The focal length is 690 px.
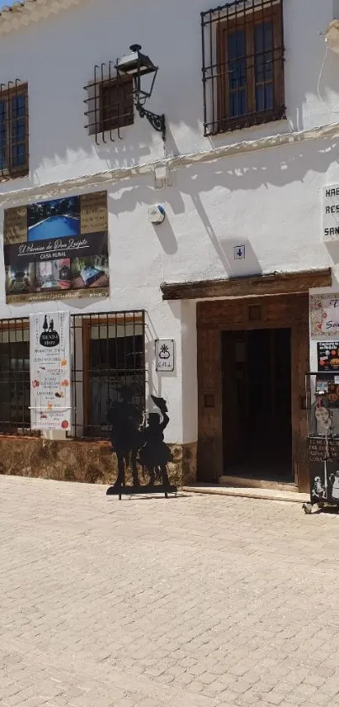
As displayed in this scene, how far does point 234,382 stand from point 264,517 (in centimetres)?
273

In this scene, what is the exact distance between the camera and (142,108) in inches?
331

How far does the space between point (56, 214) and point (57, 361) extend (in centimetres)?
206

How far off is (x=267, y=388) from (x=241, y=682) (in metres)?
9.00

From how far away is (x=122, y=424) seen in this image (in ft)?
27.2

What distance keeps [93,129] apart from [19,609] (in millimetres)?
6675

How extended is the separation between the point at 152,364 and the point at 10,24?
5.47m

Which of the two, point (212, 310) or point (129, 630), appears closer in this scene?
point (129, 630)

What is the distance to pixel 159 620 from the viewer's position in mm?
4359

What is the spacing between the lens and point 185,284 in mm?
8344

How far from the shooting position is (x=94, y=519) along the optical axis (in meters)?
7.19

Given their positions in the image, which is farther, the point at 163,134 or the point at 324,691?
the point at 163,134

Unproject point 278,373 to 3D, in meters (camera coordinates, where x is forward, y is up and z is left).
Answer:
(12.41, -0.36, -1.95)

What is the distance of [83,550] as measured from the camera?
600 centimetres

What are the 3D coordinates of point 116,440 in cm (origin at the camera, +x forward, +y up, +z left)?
(831, -104, 64)

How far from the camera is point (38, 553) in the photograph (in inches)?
235

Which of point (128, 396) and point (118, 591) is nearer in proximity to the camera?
point (118, 591)

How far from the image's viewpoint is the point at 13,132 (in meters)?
10.2

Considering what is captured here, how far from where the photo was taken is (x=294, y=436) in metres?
7.91

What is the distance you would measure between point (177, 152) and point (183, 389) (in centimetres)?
292

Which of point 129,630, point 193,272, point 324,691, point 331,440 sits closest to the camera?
point 324,691

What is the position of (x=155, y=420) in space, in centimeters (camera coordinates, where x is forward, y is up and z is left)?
(841, -82, 17)

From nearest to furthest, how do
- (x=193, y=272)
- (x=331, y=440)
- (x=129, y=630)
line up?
(x=129, y=630) → (x=331, y=440) → (x=193, y=272)
